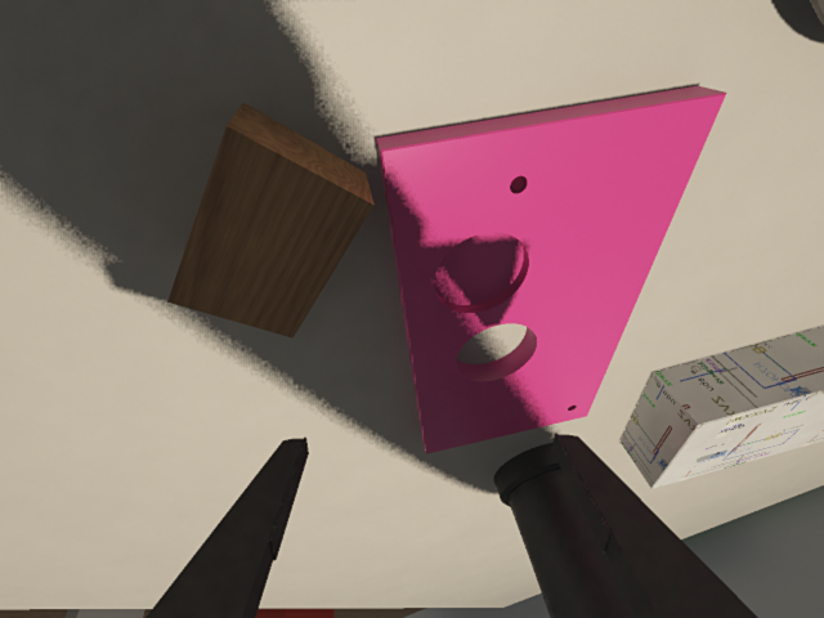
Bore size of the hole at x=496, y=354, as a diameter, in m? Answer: 0.045 metres.
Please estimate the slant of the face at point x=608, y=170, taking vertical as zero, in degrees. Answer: 90 deg.
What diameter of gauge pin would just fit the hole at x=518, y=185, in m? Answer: 0.007 metres.
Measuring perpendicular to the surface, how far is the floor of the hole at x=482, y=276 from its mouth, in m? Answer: 0.006 metres.
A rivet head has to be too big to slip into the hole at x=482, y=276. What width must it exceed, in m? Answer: 0.042 metres.
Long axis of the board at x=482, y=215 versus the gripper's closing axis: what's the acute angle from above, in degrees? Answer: 84 deg.
